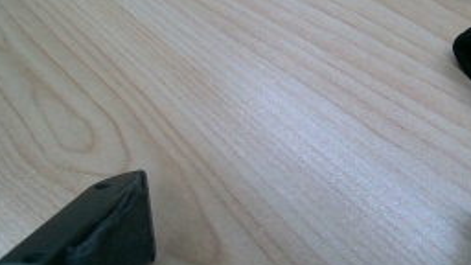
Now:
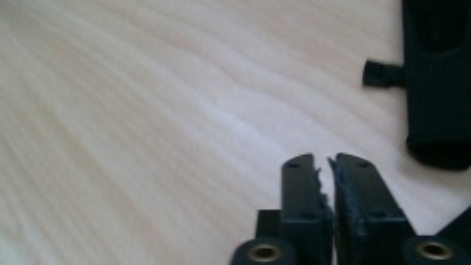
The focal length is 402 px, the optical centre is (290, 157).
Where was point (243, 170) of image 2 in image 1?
out of view
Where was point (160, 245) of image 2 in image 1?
[165, 51]
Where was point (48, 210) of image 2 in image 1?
[37, 22]
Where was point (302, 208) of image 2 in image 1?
on the gripper
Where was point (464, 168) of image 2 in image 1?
out of view
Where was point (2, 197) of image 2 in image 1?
out of view
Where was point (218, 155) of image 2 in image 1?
out of view
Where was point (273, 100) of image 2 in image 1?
out of view
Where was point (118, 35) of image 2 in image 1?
out of view
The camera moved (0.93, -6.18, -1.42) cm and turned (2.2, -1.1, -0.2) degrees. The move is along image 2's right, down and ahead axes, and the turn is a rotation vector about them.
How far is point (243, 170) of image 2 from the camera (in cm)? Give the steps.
Same point in image 1: out of view, so can't triangulate
Depth by eye ~ 16.2 cm
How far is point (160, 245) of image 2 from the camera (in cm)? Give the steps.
Same point in image 1: (165, 51)
Lens distortion: small
With the camera's turn undone = (165, 51) rotated by (-2.2, 1.1, 0.2) degrees = (175, 67)
Parallax in y = 67 - 245 = -178 px
Pixels from centre = 67 - 157 = -90 px
Depth = (focal length * move down - pixels from centre * move ahead) / parallax = (402 * (-6.18) - (-90) * (-1.42)) / (-178) = (-2484.36 - 127.8) / (-178) = -2612.16 / (-178) = 14.7 cm
